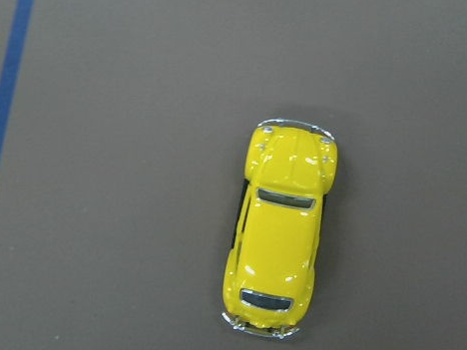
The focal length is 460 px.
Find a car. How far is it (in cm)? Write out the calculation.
Location: (292, 154)
Edges: (237, 220), (319, 236)
Size in the image = sqrt((319 - 237)^2 + (236 - 220)^2) = 84 px
Actual size ≈ 4.3 cm
Depth = focal length * actual size / size in the image = 460 * 4.3 / 84 = 23.5 cm
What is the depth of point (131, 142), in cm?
26.8
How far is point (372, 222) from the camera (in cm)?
26.1
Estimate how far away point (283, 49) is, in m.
0.27
